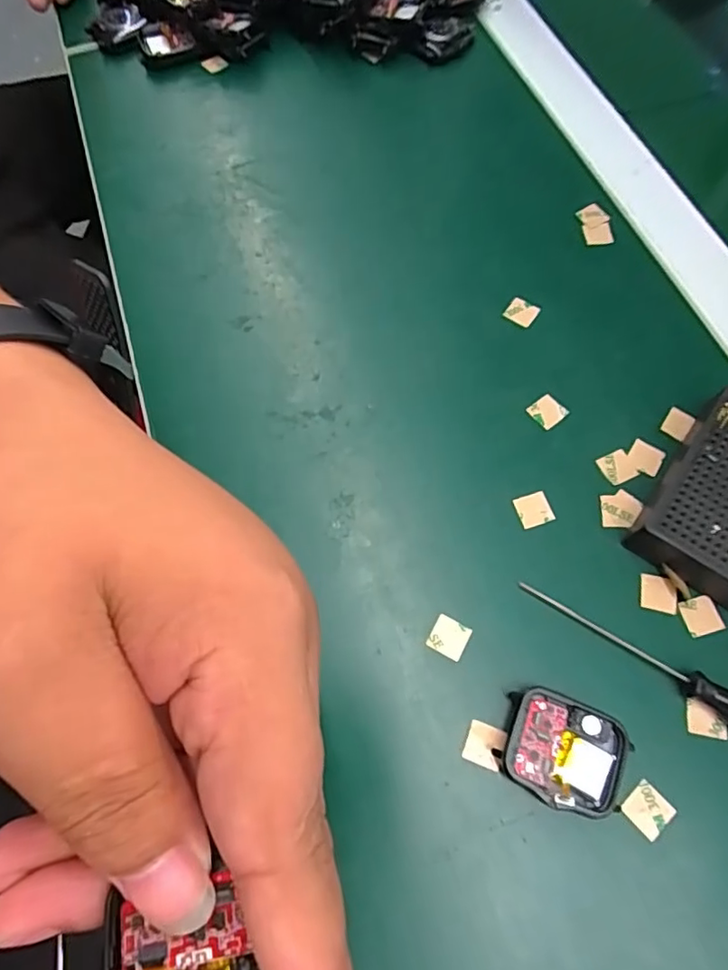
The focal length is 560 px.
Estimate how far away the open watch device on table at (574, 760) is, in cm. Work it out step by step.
Edge pixels: (506, 731), (624, 767)
Physical size ≈ 4.8 cm
Apparent size = √((624 − 506)² + (767 − 731)²) = 123 px
Depth = focal length × physical size / apparent size = 560 × 4.8 / 123 = 21.9 cm
